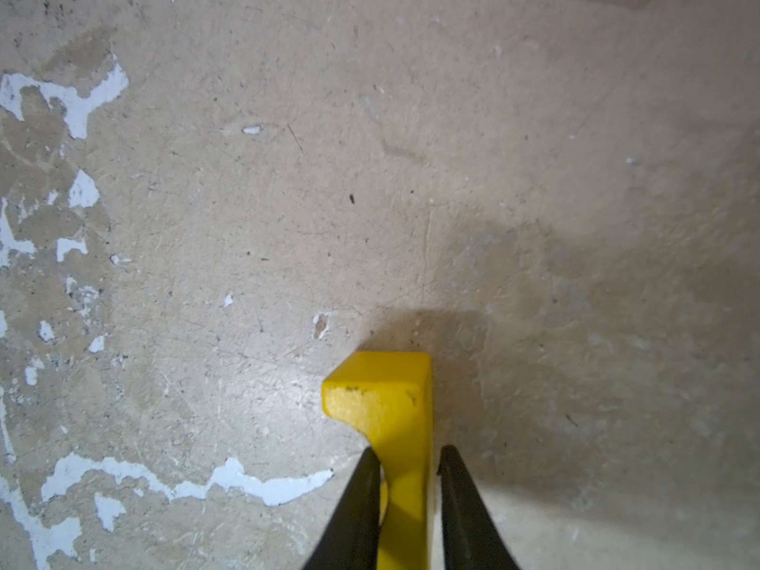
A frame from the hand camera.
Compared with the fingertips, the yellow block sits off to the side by 8mm to the left.
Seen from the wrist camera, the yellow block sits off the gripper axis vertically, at 24mm up.
